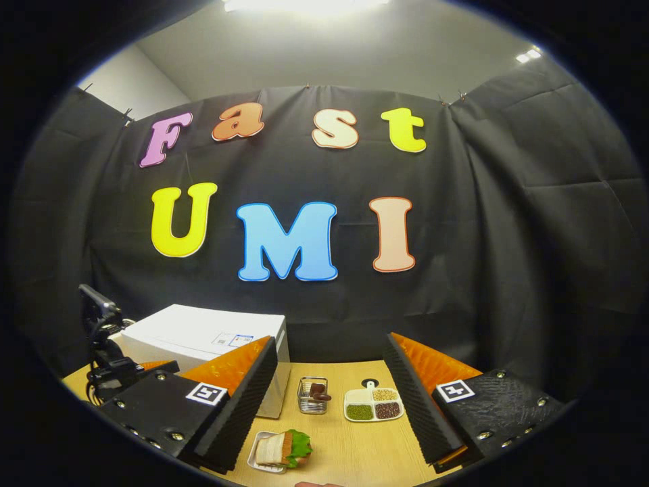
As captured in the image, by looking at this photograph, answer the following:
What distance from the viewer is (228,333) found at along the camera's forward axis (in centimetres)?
43.6

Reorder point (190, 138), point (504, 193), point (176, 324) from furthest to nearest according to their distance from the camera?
1. point (190, 138)
2. point (504, 193)
3. point (176, 324)

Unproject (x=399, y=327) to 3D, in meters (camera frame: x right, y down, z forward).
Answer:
(0.274, 0.348, 0.698)

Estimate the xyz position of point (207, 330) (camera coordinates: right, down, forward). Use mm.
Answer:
(-288, 238, 430)

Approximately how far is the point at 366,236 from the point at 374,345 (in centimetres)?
45.2

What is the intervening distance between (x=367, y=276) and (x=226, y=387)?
66.9cm

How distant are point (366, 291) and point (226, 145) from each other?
31.54 inches

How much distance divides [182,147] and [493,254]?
4.197 ft

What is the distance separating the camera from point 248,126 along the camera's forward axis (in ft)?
2.284

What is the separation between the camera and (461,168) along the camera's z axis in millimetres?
718

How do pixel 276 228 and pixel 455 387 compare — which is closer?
pixel 455 387

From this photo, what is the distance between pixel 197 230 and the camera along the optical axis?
65.8 centimetres

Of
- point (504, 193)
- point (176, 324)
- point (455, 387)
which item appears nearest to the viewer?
point (455, 387)

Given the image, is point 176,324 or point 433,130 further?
point 433,130

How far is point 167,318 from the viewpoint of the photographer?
0.445 m

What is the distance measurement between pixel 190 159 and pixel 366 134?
2.303 ft

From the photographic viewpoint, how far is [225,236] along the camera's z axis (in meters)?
0.675

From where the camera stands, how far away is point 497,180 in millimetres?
571

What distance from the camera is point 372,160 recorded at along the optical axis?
740mm

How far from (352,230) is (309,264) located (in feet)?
0.624

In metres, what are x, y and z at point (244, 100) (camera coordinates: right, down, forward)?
(-0.359, -0.722, 0.708)

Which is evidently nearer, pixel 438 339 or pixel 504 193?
pixel 504 193

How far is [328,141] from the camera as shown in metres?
0.731
